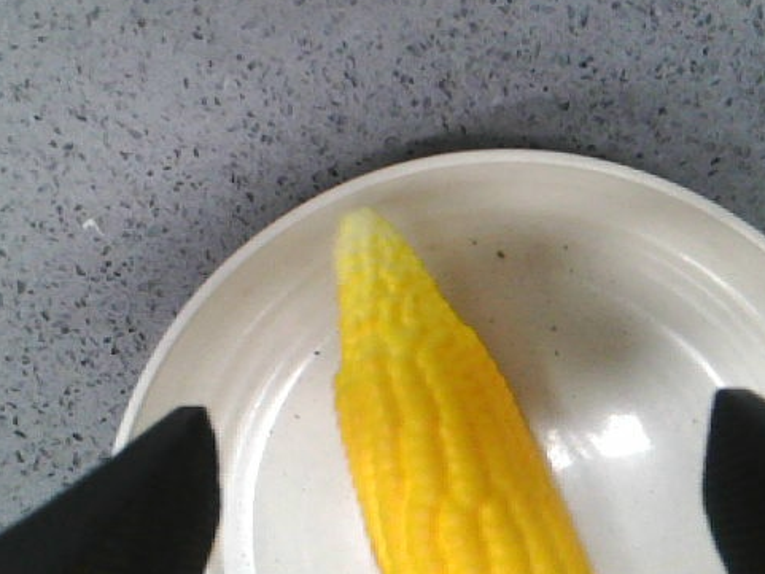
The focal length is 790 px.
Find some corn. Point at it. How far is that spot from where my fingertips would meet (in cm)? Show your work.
Where the fingertips would meet: pixel (458, 448), depth: about 12.0 cm
Corn: pixel (476, 547), depth: about 14.7 cm
Forward = object depth - fingertip depth = 14.7 - 12.0 = 2.7 cm
Right of the fingertips: about 0.3 cm
Down from the fingertips: about 2.5 cm
Total distance = sqrt(forward^2 + right^2 + down^2) = sqrt(2.7^2 + 0.3^2 + 2.5^2) = 3.7 cm
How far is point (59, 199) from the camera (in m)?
0.217
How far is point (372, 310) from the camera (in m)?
0.171
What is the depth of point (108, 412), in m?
0.216
